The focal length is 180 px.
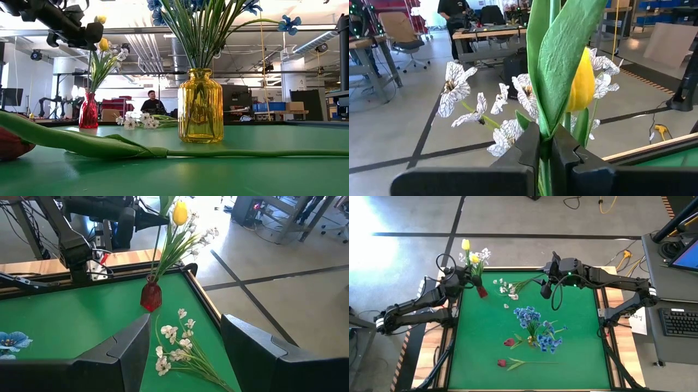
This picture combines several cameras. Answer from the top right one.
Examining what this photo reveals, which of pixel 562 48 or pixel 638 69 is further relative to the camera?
pixel 638 69

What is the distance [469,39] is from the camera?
8.458 ft

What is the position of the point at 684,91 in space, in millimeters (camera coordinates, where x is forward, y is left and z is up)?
(2060, -1876, 100)

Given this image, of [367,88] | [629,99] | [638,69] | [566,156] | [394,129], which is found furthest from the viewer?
[638,69]

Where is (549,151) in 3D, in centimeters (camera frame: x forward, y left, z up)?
(8.6, -1.2, -2.5)

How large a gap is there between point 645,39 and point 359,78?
654.1 centimetres

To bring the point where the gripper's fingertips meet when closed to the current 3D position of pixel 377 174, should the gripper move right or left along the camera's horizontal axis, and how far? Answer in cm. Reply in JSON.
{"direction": "left", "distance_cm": 122.0}

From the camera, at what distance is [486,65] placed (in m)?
3.108

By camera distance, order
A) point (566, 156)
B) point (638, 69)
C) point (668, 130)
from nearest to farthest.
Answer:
1. point (566, 156)
2. point (668, 130)
3. point (638, 69)

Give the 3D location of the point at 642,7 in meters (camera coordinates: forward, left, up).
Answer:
(4.875, -3.282, 2.567)

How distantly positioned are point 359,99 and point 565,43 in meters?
3.545

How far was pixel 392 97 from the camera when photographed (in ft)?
8.734

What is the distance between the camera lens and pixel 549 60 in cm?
8.5

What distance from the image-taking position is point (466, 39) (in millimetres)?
2583

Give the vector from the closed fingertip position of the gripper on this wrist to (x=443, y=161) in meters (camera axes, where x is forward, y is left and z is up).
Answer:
(1.417, 0.723, -0.519)

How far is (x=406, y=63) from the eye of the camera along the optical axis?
3.844 metres

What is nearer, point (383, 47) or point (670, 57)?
point (383, 47)

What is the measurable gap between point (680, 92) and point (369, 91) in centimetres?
428.4

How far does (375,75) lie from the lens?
239.3cm

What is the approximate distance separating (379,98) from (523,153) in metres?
3.363

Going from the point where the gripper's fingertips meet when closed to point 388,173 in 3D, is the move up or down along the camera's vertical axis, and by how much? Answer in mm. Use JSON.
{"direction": "down", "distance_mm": 590}

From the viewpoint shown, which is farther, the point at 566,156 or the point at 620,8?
the point at 620,8

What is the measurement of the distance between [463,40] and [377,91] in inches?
55.28

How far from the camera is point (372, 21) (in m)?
2.633

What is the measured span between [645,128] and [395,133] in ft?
8.704

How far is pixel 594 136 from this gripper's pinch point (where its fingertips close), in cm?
177.9

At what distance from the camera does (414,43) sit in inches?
145.73
